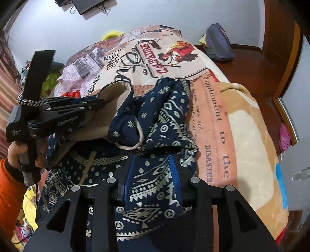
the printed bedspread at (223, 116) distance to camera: 7.7 inches
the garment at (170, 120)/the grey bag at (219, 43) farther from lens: the grey bag
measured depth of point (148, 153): 7.9 inches
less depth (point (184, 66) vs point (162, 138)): point (162, 138)
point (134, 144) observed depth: 7.1 inches
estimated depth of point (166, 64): 15.1 inches
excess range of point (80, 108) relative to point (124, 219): 1.6 inches
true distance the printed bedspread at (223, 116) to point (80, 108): 9.6 inches
